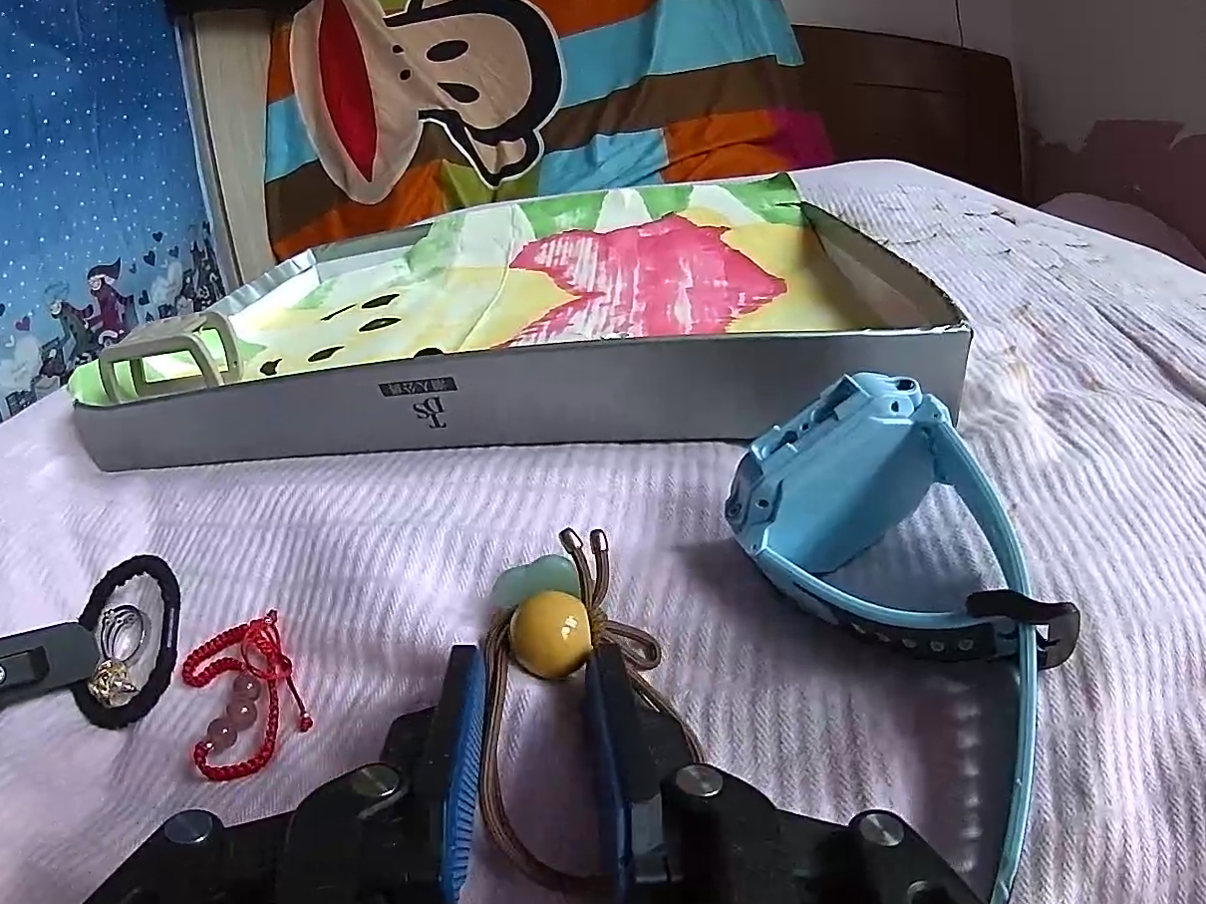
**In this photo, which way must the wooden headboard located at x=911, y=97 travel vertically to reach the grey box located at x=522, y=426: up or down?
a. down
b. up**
a

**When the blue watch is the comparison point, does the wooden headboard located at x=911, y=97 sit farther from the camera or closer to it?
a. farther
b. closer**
a

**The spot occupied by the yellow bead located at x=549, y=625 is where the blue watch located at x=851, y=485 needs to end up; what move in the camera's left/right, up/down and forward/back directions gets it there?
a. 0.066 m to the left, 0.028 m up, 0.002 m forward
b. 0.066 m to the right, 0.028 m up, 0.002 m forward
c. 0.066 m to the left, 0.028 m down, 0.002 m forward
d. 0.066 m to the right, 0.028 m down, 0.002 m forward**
c

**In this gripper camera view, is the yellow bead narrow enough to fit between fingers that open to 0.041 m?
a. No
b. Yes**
b

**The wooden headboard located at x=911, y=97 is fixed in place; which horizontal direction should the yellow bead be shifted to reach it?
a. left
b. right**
b

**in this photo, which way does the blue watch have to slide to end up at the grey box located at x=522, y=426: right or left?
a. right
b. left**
b

